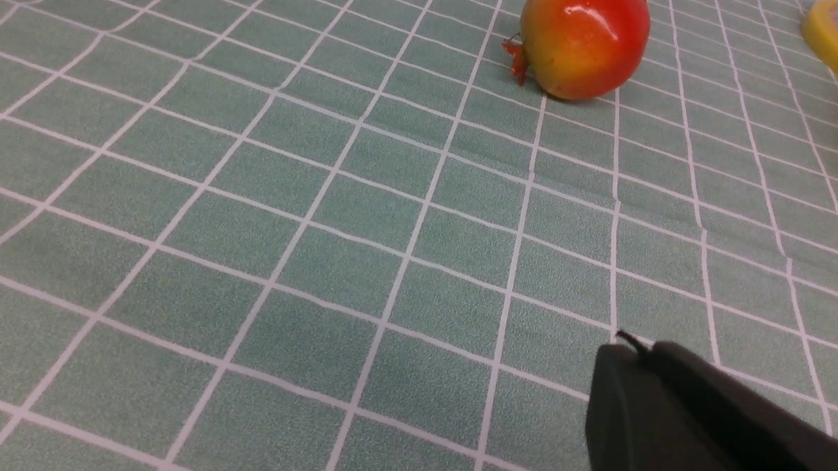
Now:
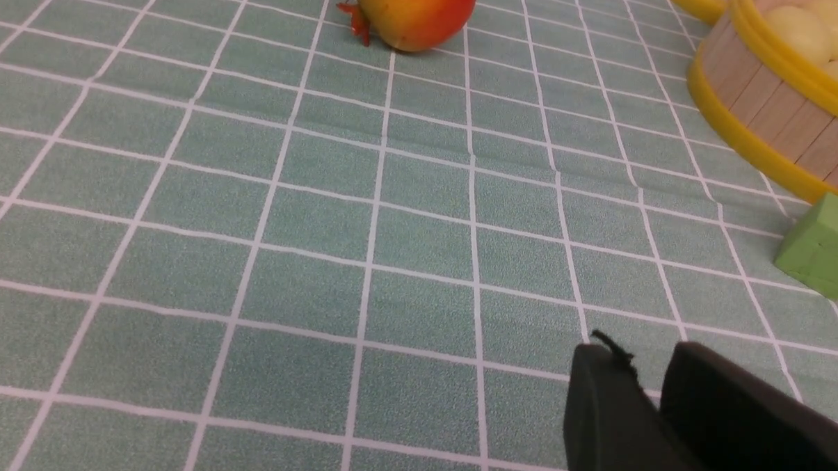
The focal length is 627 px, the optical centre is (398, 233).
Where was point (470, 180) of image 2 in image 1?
[613, 225]
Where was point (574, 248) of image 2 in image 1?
[716, 308]
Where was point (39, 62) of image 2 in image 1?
[235, 70]
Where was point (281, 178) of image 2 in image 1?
[434, 199]
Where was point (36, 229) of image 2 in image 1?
[225, 215]
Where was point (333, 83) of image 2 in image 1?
[487, 116]
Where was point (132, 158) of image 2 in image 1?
[307, 163]
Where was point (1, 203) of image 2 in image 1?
[198, 188]
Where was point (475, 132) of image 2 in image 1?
[621, 179]
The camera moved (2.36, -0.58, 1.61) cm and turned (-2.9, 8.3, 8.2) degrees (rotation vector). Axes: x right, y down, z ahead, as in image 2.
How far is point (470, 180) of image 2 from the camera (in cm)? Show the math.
Same point in image 1: (613, 225)
Lens distortion: small
Corrected for the turn = (613, 225) rotated by (2.9, -8.3, -8.2) degrees = (511, 171)
Shift in x = 511 − 470 = 41 px
Pixels from centre = 511 − 398 = 113 px
Depth = (focal length × move right − pixels from centre × move ahead) / shift = (627 × 2.36 − 113 × 1.61) / 41 = (1479.72 − 181.93) / 41 = 1297.79 / 41 = 31.7 cm
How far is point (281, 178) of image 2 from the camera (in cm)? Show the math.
Same point in image 1: (434, 199)
Lens distortion: small
Corrected for the turn = (434, 199) rotated by (2.9, -8.3, -8.2) degrees = (336, 169)
Shift in x = 336 − 281 = 55 px
Pixels from centre = 336 − 398 = -62 px
Depth = (focal length × move right − pixels from centre × move ahead) / shift = (627 × 2.36 − (-62) × 1.61) / 55 = (1479.72 − (-99.82)) / 55 = 1579.54 / 55 = 28.7 cm
